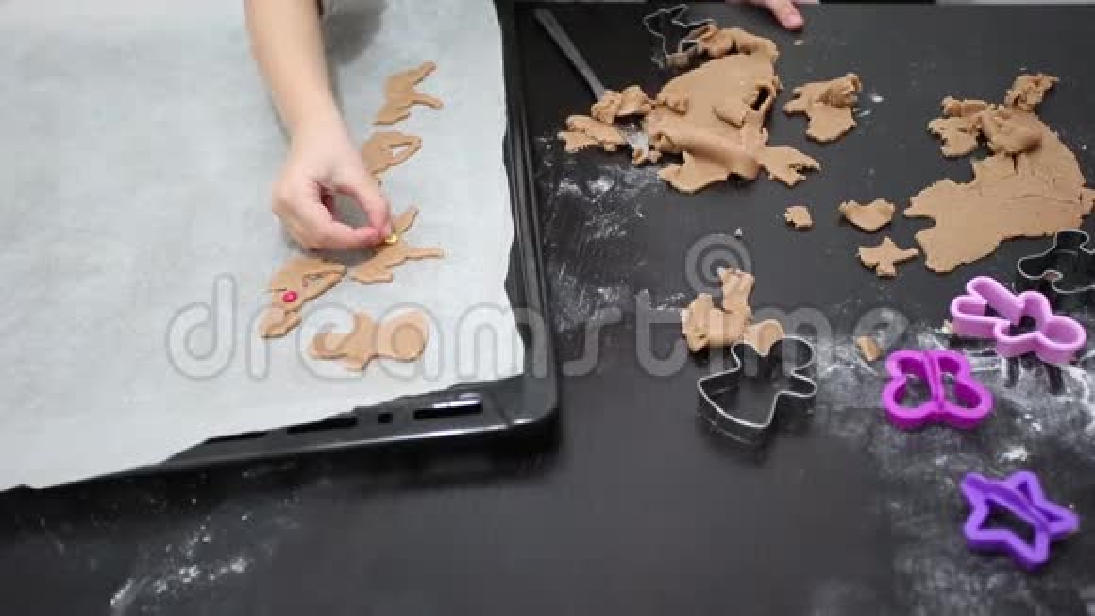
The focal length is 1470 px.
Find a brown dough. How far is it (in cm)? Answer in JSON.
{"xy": [374, 341], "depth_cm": 86.0}
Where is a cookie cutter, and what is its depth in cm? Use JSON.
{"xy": [1010, 314], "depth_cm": 86.0}
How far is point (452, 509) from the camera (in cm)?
79.0
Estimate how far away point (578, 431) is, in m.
0.823
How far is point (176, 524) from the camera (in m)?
0.789
